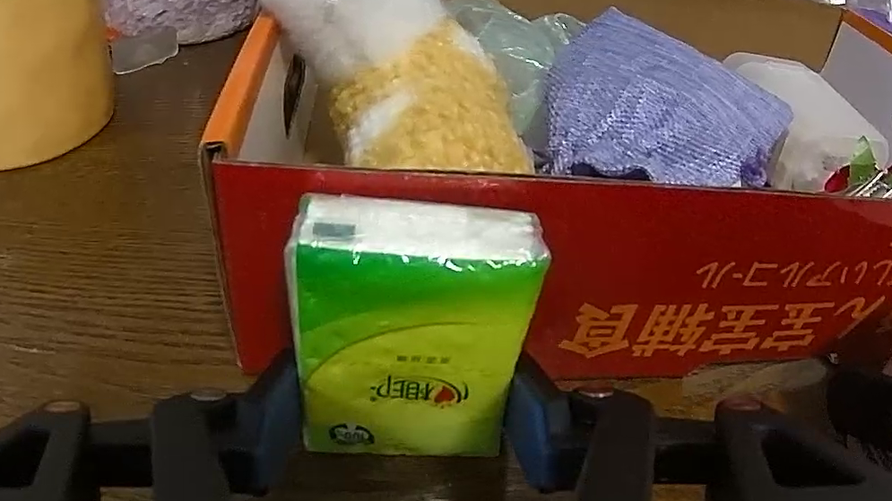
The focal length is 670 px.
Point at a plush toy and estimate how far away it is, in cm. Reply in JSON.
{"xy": [415, 95], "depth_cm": 19.1}
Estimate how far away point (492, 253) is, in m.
0.122
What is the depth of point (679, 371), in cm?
18.5
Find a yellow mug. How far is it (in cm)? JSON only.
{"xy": [2, 38], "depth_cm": 22.6}
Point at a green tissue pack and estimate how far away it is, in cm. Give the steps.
Pixel: (411, 301)
Endpoints: (293, 321), (525, 332)
Size in the image = √((525 − 293)² + (332 − 321)²) = 232 px
Actual size ≈ 4.5 cm
Depth = focal length × actual size ÷ size in the image = 670 × 4.5 ÷ 232 = 13.0 cm
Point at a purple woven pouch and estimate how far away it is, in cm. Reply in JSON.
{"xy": [635, 103], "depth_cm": 21.7}
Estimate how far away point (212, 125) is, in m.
0.146
